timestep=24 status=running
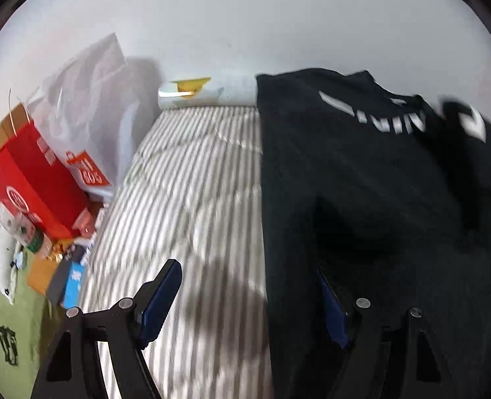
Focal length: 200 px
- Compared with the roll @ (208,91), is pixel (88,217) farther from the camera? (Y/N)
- Y
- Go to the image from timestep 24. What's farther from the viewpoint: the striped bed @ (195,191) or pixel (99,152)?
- pixel (99,152)
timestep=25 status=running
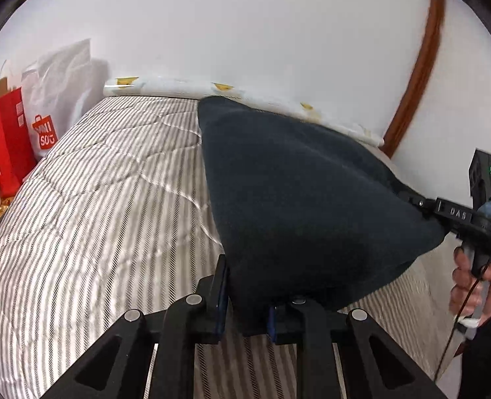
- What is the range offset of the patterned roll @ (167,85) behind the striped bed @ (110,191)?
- around 24.3 cm
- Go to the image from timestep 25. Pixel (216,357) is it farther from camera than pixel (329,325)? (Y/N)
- Y
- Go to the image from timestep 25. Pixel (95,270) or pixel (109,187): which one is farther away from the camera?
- pixel (109,187)
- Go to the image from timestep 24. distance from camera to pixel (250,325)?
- around 12.4 cm
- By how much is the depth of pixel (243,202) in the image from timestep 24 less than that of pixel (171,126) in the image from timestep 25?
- 10.7 cm
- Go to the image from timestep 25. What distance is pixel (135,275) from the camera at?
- around 11.2 cm
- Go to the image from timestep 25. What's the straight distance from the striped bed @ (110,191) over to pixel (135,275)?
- around 9.7 cm
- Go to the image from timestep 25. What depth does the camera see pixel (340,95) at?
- around 54.7 cm
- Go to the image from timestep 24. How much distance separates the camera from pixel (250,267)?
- around 15.2 cm
